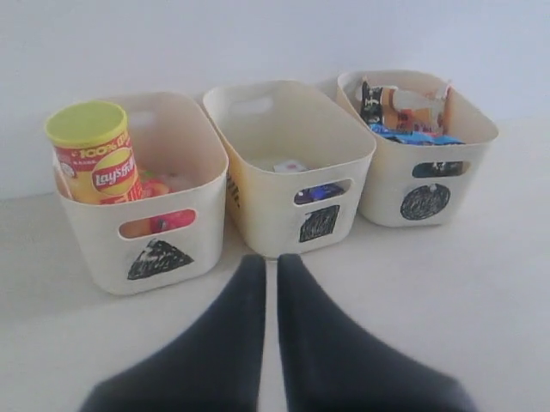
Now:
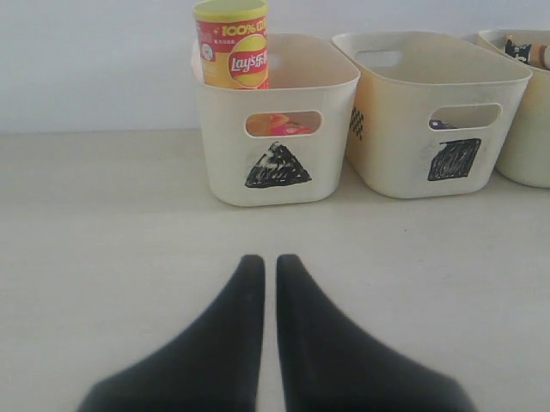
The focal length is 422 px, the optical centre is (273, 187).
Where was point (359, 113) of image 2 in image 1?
[234, 184]
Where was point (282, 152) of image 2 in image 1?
[161, 246]
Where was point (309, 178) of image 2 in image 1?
[192, 260]
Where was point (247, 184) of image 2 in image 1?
[129, 278]
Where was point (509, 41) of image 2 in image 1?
[364, 83]
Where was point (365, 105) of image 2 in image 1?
[238, 180]
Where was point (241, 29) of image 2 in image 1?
[101, 150]
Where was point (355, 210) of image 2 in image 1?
hidden
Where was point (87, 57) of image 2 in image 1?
out of view
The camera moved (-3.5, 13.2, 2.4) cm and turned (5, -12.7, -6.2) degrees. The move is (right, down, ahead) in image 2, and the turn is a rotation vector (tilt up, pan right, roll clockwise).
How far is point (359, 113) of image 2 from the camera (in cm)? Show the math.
In image 1: (234, 184)
Lens distortion: small
With the camera's turn undone = (234, 184) rotated by (-5, 12.7, 6.2) degrees = (326, 222)
Disparity in y = 222 − 113 = 109 px
Pixels from centre = 222 − 187 = 35 px
Depth = (focal length × move down − pixels from centre × move ahead) / disparity = (422 × 13.2 − 35 × 2.4) / 109 = (5570.4 − 84) / 109 = 5486.4 / 109 = 50.3 cm
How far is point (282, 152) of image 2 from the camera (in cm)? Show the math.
In image 1: (161, 246)
Lens distortion: small
With the camera's turn undone = (161, 246) rotated by (-5, 12.7, 6.2) degrees = (249, 274)
Disparity in y = 274 − 152 = 122 px
Pixels from centre = 274 − 187 = 87 px
Depth = (focal length × move down − pixels from centre × move ahead) / disparity = (422 × 13.2 − 87 × 2.4) / 122 = (5570.4 − 208.8) / 122 = 5361.6 / 122 = 43.9 cm
